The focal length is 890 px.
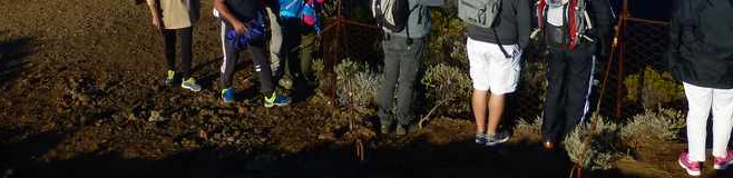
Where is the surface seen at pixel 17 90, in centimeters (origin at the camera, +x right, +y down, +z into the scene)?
(-337, 2, 863)

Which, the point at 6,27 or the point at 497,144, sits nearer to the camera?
the point at 497,144

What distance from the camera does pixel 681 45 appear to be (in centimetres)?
575

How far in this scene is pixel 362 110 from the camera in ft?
25.8

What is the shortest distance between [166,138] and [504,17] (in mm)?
2948

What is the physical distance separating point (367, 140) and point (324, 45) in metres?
1.52

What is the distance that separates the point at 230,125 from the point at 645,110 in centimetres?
356

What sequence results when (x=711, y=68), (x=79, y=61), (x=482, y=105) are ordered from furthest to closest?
(x=79, y=61) → (x=482, y=105) → (x=711, y=68)

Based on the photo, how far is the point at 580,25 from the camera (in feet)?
19.7

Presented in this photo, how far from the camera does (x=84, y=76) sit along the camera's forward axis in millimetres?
9024

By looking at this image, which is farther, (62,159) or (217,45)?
(217,45)

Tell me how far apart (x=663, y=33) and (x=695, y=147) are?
232 inches

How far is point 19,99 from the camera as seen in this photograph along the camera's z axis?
8.36m

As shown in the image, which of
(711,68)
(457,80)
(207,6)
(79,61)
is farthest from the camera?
(207,6)

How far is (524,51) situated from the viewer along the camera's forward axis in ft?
21.5

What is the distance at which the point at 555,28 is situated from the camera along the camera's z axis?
6.06m

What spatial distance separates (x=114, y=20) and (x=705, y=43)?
7.83 metres

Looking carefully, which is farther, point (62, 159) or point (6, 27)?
point (6, 27)

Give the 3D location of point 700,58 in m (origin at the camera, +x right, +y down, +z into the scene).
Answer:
(2.10, -0.19, 5.62)

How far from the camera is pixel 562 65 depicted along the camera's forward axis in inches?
249

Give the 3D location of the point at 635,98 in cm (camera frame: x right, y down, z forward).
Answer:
(252, 9, 836)

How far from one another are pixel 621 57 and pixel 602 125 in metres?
0.56

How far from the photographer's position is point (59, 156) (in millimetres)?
6937
